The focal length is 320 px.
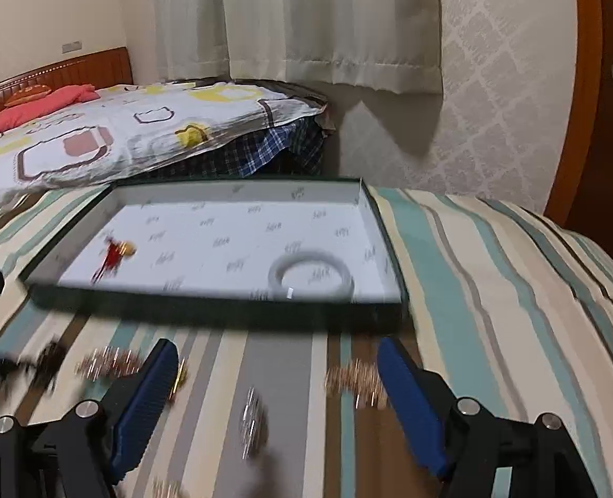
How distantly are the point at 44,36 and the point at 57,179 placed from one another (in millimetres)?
2312

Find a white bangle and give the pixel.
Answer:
(312, 276)

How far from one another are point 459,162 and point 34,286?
0.881 meters

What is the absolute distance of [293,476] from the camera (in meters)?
0.137

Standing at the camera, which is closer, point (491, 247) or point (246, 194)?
point (491, 247)

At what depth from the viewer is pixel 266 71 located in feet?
3.182

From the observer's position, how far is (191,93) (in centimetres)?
96.4

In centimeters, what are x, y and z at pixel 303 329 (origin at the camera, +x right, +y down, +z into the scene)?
(-0.2, 5.7, 22.1)

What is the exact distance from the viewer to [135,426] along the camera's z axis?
0.215ft

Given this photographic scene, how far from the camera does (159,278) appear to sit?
0.265 meters

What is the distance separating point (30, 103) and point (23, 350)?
221.2 cm

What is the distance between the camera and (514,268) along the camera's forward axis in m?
0.300

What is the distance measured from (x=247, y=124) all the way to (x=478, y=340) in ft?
2.570

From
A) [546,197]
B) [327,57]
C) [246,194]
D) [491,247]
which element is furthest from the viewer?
[327,57]

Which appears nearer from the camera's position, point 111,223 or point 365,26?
point 111,223

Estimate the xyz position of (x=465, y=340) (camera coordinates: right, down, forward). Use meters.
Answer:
(0.124, 0.068, 0.219)

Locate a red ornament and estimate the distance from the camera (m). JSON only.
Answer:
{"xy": [113, 255], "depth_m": 0.278}

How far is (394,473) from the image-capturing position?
0.452 feet

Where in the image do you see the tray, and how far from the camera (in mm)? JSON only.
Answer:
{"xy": [208, 306], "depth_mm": 206}

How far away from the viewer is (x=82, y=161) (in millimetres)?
578
